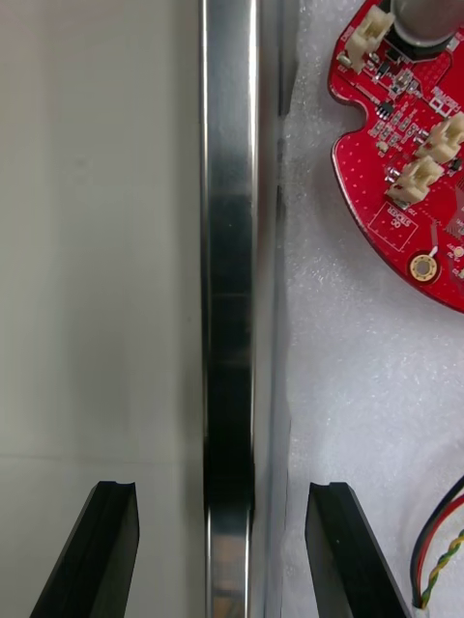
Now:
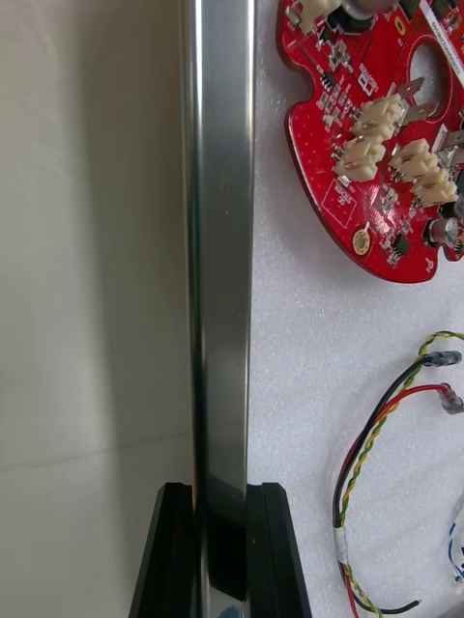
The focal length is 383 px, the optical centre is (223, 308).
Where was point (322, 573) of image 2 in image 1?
out of view
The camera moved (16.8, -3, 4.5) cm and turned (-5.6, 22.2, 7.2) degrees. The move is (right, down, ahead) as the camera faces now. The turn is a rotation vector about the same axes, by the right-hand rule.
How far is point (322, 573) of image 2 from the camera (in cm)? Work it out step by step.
Same point in image 1: out of view, so can't triangulate
Depth by eye ~ 20.8 cm
